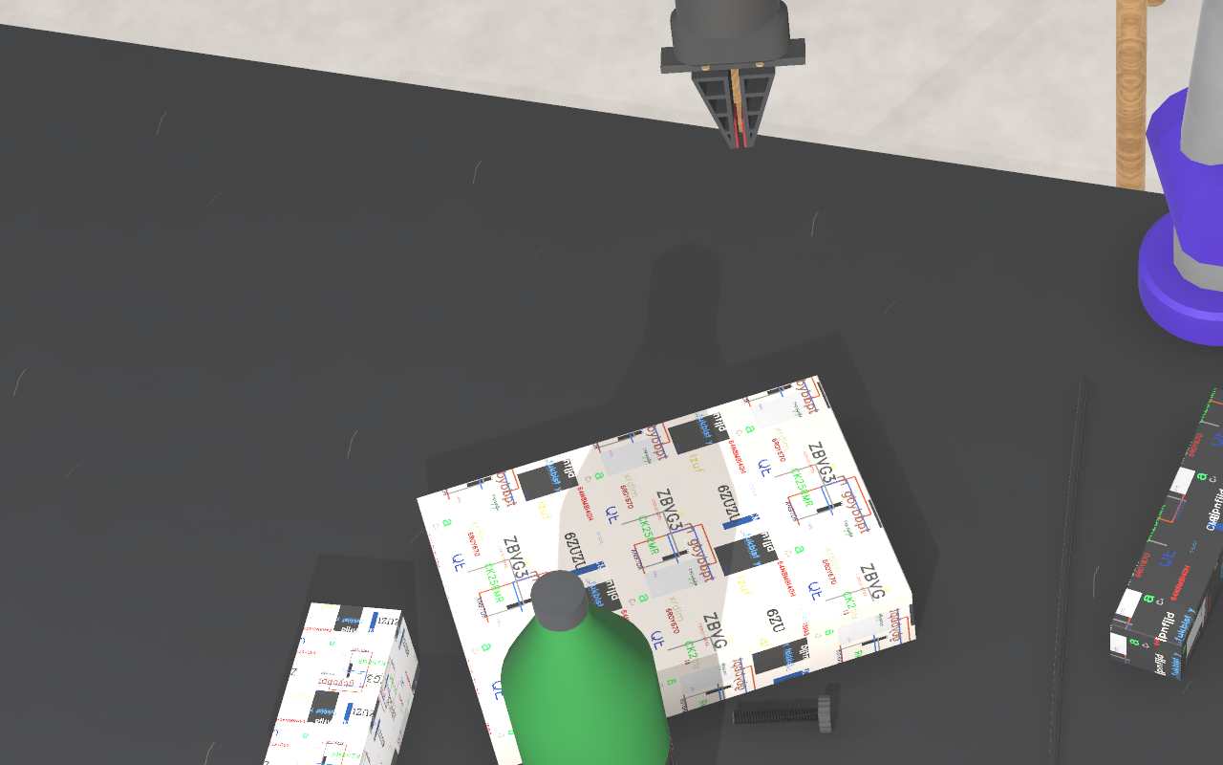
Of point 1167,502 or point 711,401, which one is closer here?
point 1167,502

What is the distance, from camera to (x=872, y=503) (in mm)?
1971

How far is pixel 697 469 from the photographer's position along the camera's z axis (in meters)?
2.007

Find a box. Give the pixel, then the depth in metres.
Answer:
[683, 550], 1.966 metres

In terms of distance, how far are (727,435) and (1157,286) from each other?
12.65 inches

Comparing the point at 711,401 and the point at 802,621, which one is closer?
the point at 802,621

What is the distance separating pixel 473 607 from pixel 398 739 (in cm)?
9.9

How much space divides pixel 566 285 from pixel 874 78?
1084 millimetres

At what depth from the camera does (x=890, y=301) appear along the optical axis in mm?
2149

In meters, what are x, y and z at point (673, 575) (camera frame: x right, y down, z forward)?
(0.040, 0.125, 1.955)

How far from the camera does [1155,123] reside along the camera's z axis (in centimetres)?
203.5

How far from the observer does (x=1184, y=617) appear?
6.242ft

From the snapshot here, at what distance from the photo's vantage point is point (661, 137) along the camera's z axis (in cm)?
227.9

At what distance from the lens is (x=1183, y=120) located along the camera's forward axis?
1997 mm

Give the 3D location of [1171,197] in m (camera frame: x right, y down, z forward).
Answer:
(0.373, -0.123, 2.005)

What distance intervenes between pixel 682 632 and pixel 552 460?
0.170m

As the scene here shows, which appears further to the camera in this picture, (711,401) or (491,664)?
(711,401)

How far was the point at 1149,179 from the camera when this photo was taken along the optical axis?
3.066m
